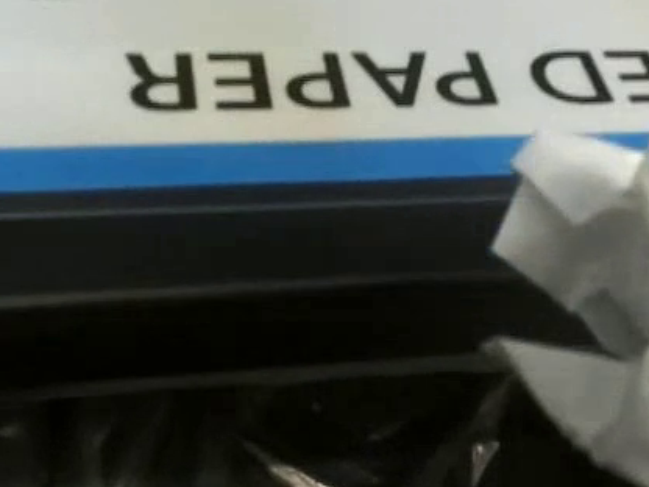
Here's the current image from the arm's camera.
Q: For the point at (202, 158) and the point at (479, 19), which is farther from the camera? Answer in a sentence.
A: Between the point at (202, 158) and the point at (479, 19), the object deeper in the scene is the point at (479, 19).
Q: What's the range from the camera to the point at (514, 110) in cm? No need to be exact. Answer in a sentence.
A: The range from the camera to the point at (514, 110) is 22 centimeters.
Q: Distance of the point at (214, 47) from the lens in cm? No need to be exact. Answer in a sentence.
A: From the look of it, the point at (214, 47) is 23 centimeters from the camera.
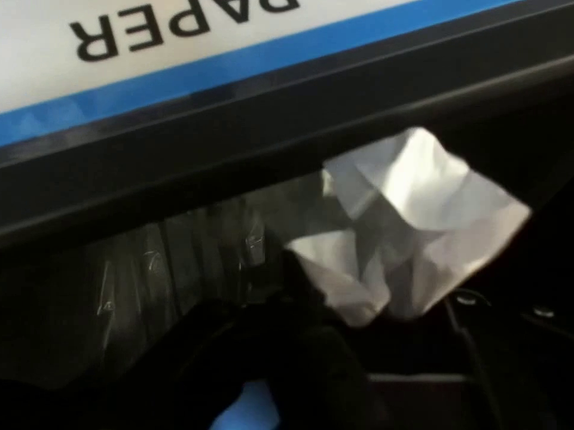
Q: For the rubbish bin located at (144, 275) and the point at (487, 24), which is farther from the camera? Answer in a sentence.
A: Between the rubbish bin located at (144, 275) and the point at (487, 24), the object deeper in the scene is the rubbish bin located at (144, 275).
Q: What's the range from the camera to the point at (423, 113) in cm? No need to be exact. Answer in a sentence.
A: The range from the camera to the point at (423, 113) is 12 centimeters.
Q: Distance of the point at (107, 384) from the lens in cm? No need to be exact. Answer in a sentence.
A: From the look of it, the point at (107, 384) is 37 centimeters from the camera.
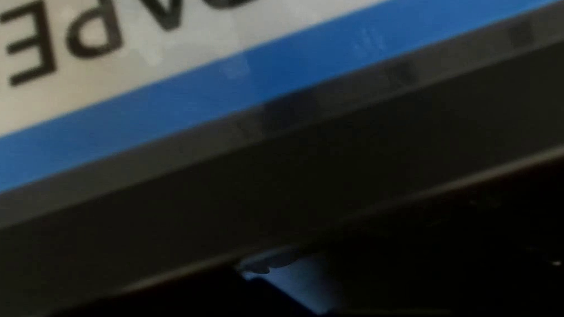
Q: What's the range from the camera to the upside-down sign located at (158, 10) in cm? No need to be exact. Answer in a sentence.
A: The range from the camera to the upside-down sign located at (158, 10) is 8 centimeters.
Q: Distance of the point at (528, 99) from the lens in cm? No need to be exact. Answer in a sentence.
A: From the look of it, the point at (528, 99) is 7 centimeters from the camera.
